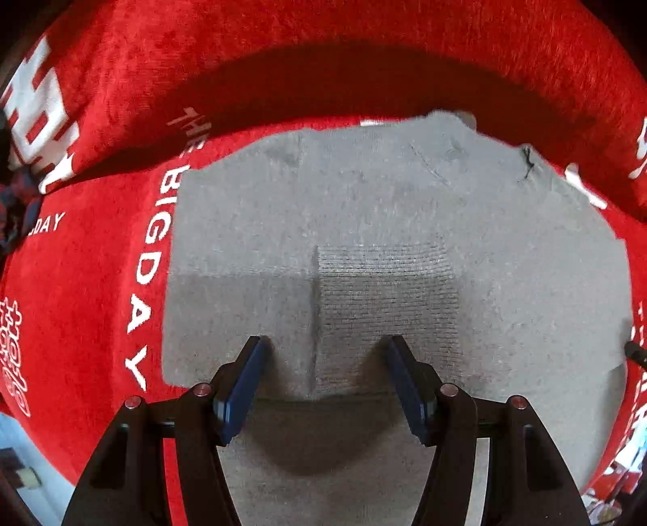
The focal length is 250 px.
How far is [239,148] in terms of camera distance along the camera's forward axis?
19.8 cm

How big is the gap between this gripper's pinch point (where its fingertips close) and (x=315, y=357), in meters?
0.01

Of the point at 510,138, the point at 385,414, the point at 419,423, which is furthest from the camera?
the point at 510,138

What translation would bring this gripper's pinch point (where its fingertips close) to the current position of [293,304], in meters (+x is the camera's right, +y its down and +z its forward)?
(-0.016, -0.018, 0.001)

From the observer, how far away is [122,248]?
193 mm

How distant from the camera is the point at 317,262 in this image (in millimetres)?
138

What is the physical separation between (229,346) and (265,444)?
63 millimetres

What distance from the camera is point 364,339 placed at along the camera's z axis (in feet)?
0.41

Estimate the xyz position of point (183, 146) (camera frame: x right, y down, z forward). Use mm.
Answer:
(-150, -136, 213)

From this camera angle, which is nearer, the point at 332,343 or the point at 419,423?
the point at 419,423

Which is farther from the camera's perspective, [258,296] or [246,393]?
[258,296]

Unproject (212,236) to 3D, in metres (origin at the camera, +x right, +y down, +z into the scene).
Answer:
(-0.072, -0.024, 0.150)

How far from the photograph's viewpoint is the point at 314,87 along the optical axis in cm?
16.3

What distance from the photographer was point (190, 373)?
0.12 metres

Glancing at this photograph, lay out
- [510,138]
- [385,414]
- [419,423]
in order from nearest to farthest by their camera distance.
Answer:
1. [419,423]
2. [385,414]
3. [510,138]

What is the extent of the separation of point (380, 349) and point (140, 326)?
0.18 meters

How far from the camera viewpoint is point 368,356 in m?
0.12

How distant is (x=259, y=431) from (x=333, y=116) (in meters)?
0.25

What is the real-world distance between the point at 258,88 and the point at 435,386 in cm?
23.0

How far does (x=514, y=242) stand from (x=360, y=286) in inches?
4.78

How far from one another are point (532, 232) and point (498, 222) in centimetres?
3.8

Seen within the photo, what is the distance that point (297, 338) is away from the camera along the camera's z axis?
126 mm

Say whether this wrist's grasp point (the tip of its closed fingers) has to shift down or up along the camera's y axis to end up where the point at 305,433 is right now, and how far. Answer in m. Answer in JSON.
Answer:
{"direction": "down", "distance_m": 0.054}

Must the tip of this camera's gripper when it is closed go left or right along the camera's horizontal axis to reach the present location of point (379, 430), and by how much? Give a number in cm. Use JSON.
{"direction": "right", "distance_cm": 3.1}

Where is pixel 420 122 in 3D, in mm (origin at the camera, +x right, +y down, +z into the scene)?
(81, -125, 169)

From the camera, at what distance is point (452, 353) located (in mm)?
120
